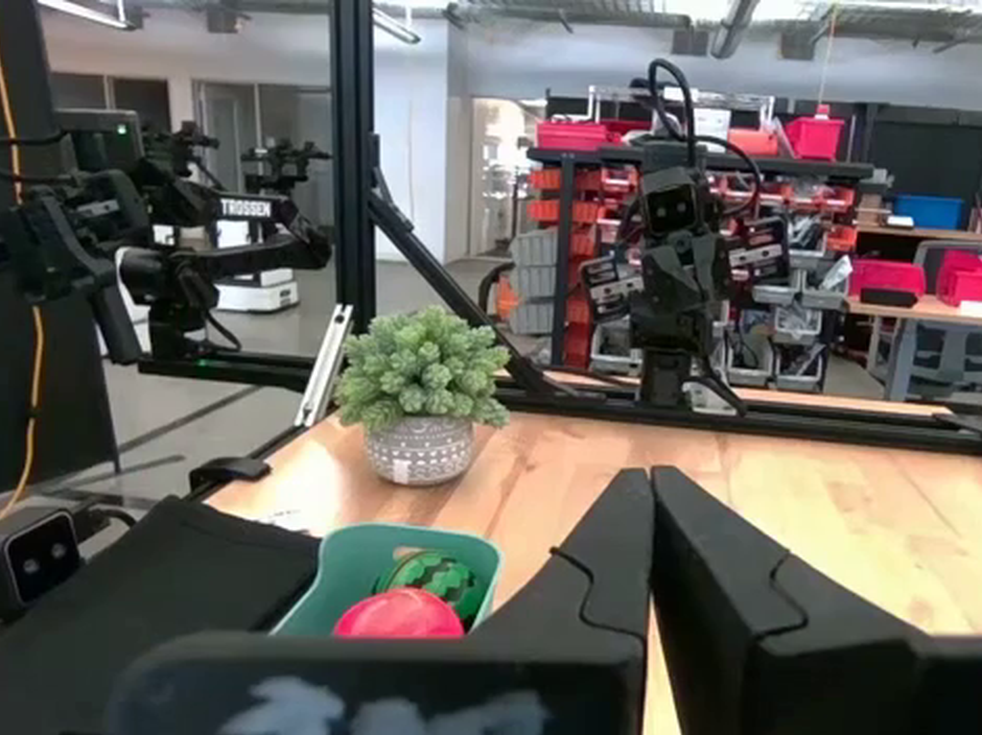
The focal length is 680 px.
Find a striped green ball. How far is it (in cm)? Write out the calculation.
Location: (431, 571)
Edge pixels: (396, 566), (481, 600)
Apparent span = √((481 - 396)² + (600 - 566)²) = 92 px
Real span ≈ 4.8 cm
Distance from the camera = focal length × real span / apparent span = 680 × 4.8 / 92 = 35.5 cm
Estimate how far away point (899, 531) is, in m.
0.542
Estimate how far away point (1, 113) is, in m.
1.934
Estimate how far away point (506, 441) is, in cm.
67.0
